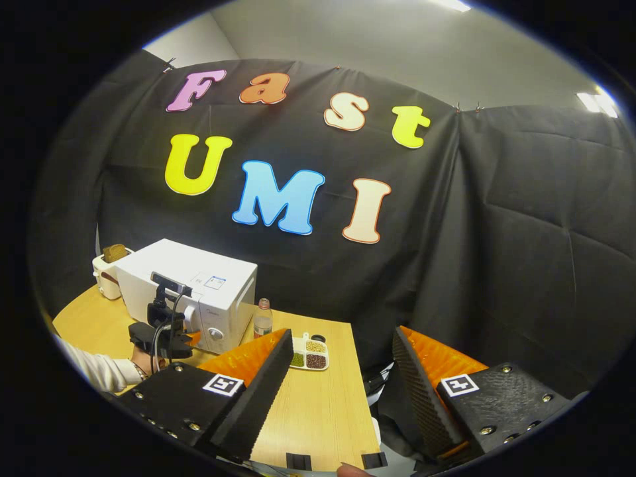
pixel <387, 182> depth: 83.3 centimeters
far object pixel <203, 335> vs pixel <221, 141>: Pixel <221, 141>
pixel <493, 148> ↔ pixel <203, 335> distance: 126.4 centimeters
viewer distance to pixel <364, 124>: 78.9 centimeters
